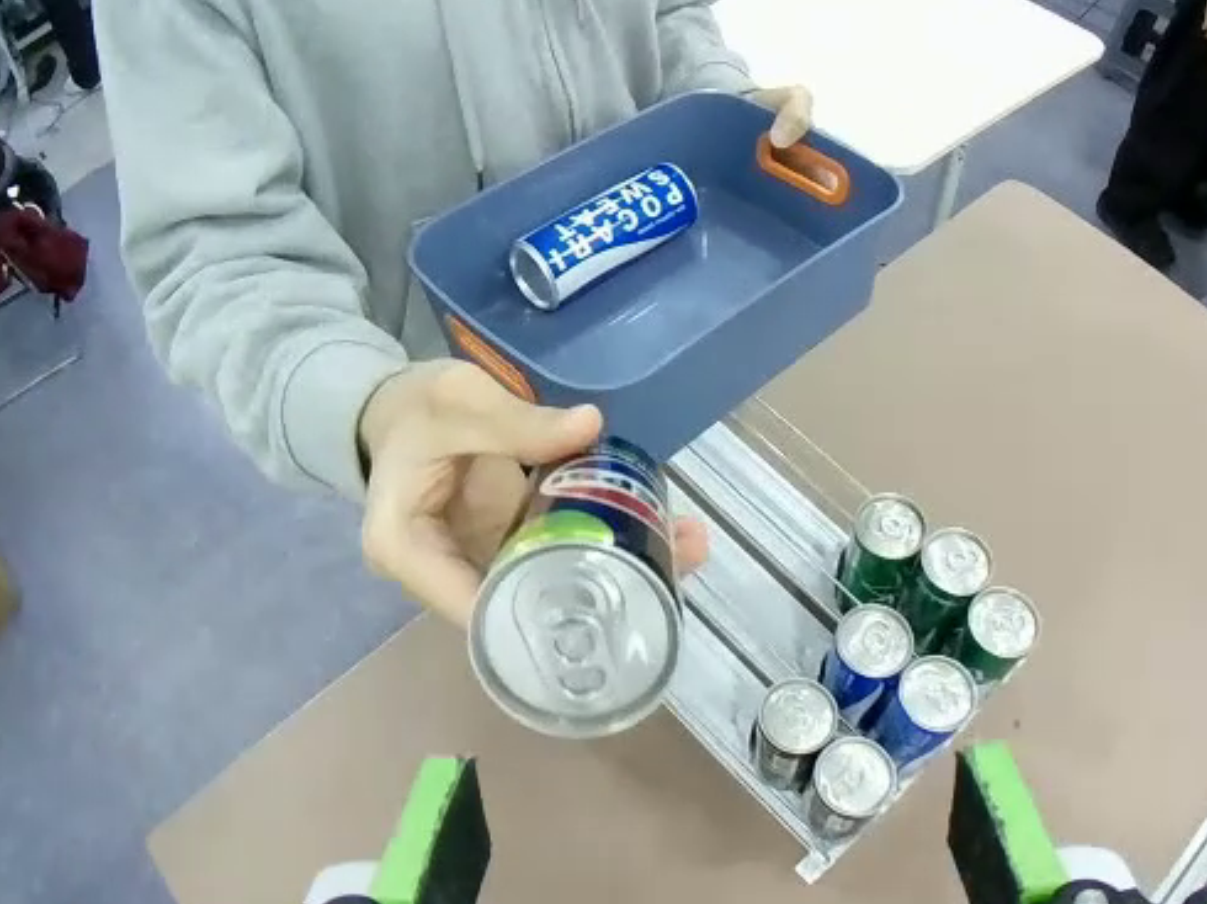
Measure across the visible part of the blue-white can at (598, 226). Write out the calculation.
True size ≈ 4.9 cm
Endpoints: (585, 203), (622, 264)
Apparent size = √((622 − 585)² + (264 − 203)²) = 71 px
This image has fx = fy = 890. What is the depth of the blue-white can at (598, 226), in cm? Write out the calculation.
Depth = focal length × true size ÷ apparent size = 890 × 4.9 ÷ 71 = 61.4 cm
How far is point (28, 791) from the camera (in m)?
1.382
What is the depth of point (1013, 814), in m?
0.121
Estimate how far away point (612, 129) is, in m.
0.580
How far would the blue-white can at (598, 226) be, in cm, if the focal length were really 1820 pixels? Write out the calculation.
Depth = focal length × true size ÷ apparent size = 1820 × 4.9 ÷ 71 = 125.6 cm
